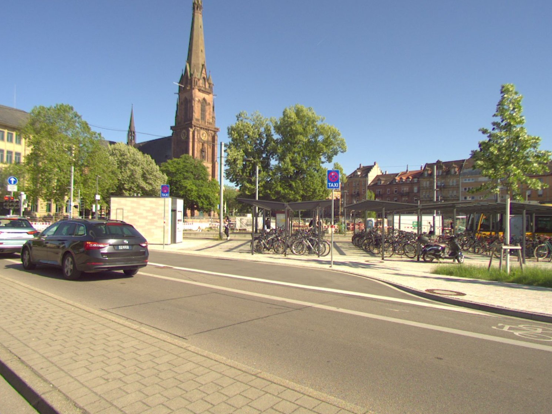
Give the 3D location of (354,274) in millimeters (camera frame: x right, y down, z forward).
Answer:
(2280, 1905, 10841)

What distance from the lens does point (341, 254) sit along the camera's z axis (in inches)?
725

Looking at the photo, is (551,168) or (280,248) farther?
(280,248)

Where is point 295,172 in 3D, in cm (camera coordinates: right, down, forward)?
(332, -570, 6312)

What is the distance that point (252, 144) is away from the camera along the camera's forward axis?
211ft

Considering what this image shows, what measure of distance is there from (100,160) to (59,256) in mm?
60614

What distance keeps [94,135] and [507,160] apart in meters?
67.0

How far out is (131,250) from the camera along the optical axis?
9.10m

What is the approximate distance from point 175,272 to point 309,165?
49032mm

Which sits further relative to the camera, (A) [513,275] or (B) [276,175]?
(B) [276,175]

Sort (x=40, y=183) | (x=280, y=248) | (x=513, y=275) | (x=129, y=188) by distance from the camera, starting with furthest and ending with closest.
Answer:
1. (x=129, y=188)
2. (x=40, y=183)
3. (x=280, y=248)
4. (x=513, y=275)

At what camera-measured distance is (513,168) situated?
10.7 meters

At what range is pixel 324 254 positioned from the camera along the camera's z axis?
17750mm

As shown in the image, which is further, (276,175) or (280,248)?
(276,175)

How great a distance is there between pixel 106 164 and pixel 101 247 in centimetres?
6210

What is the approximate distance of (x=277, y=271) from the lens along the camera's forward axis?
447 inches

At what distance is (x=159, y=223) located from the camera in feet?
71.6

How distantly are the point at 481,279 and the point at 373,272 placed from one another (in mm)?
2987

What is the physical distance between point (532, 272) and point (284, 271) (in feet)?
23.5

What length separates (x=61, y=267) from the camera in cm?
898

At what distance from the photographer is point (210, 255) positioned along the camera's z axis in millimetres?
15819

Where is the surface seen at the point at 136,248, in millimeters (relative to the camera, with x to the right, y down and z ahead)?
(-3488, 1014, 9079)

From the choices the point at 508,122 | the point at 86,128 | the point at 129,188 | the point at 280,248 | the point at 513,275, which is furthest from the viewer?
the point at 129,188
